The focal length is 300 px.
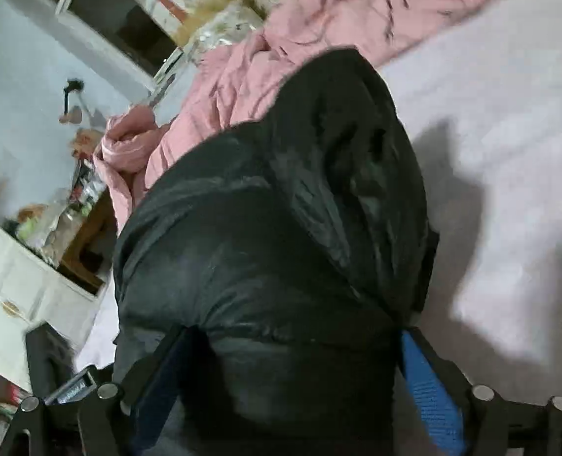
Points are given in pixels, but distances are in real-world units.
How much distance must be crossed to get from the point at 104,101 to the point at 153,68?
373mm

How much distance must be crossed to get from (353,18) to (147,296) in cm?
49.8

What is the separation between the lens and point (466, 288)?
0.136 metres

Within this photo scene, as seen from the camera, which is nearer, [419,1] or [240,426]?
[240,426]

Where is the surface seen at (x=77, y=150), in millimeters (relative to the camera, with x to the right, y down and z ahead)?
(-1343, -534, 1621)

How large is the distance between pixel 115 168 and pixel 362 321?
881 millimetres

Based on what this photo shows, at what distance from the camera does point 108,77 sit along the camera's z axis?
57.42 inches

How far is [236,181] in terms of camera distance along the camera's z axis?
0.468 feet

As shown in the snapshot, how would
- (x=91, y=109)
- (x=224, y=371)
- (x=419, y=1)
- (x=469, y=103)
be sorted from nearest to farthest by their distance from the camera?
(x=224, y=371) → (x=469, y=103) → (x=419, y=1) → (x=91, y=109)

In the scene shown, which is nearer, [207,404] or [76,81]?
[207,404]

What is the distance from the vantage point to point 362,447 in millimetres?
83

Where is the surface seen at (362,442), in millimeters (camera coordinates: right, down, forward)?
(28, 76, 84)

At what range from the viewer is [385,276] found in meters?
0.114

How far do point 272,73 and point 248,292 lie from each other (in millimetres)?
573

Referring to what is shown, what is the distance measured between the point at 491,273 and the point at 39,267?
175.2 cm

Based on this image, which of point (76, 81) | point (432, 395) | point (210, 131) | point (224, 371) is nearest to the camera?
point (432, 395)

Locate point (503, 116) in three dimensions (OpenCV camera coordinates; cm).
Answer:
(17.4, -9.3, 18.1)

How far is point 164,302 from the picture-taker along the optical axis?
4.98 inches

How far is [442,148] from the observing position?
213 millimetres

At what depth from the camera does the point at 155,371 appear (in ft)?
0.259

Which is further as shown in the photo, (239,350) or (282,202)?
(282,202)

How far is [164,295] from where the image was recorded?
0.128m

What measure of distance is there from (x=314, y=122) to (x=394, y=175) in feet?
0.142
